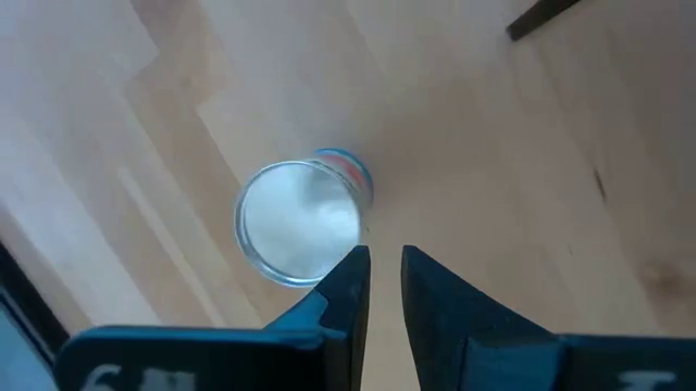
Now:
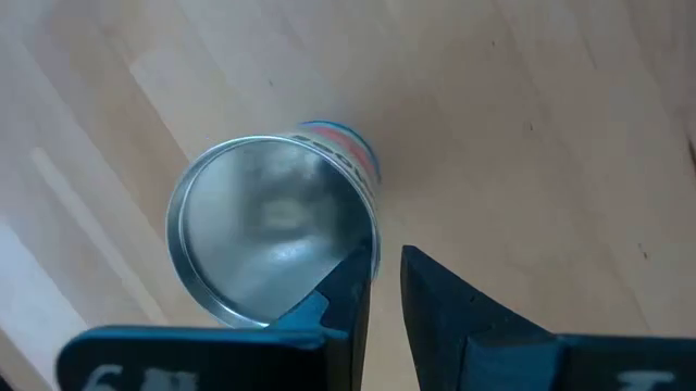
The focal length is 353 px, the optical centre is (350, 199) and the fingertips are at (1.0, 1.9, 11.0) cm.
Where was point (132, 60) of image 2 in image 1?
[199, 103]
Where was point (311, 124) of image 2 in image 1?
[324, 151]
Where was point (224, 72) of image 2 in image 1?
[266, 112]
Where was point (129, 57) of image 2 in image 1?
[198, 100]
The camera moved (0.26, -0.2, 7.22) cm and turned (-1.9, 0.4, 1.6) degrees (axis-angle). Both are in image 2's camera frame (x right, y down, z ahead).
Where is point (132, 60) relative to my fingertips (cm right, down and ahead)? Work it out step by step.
In image 1: (199, 103)
Lens distortion: small
With the camera's turn undone = (199, 103) rotated by (1.9, -0.4, -1.6) degrees = (192, 94)
Parallax in x = 192 - 132 = 60 px
Pixels from centre = 192 - 350 = -158 px
Depth = (focal length × move right - pixels from centre × move ahead) / parallax = (353 × 0.26 - (-158) × 7.22) / 60 = (91.78 - (-1140.76)) / 60 = 1232.54 / 60 = 20.5 cm
Right of the camera ≈ -12.9 cm
Down from the camera ≈ -8.2 cm
From the fingertips = (right, down, depth) - fingertips = (-12.9, -8.2, 20.5) - (1.0, 1.9, 11.0) = (-13.9, -10.1, 9.5) cm
Is that point where the fingertips would close? no
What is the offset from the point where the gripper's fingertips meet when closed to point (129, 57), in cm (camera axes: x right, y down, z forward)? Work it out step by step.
In image 1: (198, 100)
Lens distortion: small
With the camera's turn undone = (198, 100) rotated by (1.9, -0.4, -1.6) degrees = (191, 91)
Parallax in x = 191 - 129 = 62 px
Pixels from centre = 191 - 350 = -159 px
Depth = (focal length × move right - pixels from centre × move ahead) / parallax = (353 × 0.26 - (-159) × 7.22) / 62 = (91.78 - (-1147.98)) / 62 = 1239.76 / 62 = 20.0 cm
Right of the camera ≈ -12.7 cm
Down from the camera ≈ -8.2 cm
From the fingertips = (right, down, depth) - fingertips = (-12.7, -8.2, 20.0) - (1.0, 1.9, 11.0) = (-13.7, -10.1, 9.0) cm
Is that point where the fingertips would close? no
